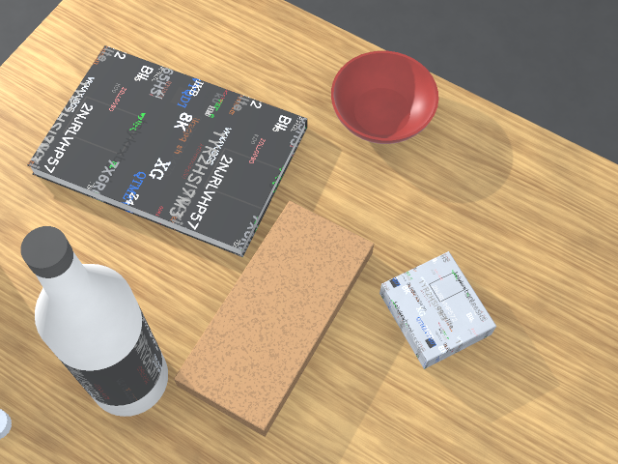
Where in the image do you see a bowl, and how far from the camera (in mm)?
[384,97], 967 mm

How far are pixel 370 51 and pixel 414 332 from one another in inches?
13.86

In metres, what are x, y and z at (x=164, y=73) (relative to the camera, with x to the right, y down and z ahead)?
(-0.161, -0.176, 0.960)

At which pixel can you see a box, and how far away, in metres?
[274, 317], 0.829 metres

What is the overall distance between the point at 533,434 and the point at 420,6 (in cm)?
133.5

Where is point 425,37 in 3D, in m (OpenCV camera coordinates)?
(0.257, -0.430, 1.909)

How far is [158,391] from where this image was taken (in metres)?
0.808

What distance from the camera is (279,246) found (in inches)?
33.91

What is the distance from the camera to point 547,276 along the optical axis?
878 mm

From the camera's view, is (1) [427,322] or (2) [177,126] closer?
(1) [427,322]

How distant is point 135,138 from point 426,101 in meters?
0.318

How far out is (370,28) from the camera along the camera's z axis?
191.8 cm

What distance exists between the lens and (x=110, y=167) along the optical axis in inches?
35.74

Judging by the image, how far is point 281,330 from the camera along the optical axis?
2.703 ft

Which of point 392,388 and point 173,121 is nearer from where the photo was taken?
point 392,388

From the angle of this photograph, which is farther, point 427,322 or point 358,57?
point 358,57

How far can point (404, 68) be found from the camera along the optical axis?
961 mm

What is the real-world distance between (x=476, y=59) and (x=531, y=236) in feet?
3.494

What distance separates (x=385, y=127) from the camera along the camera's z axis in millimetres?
950
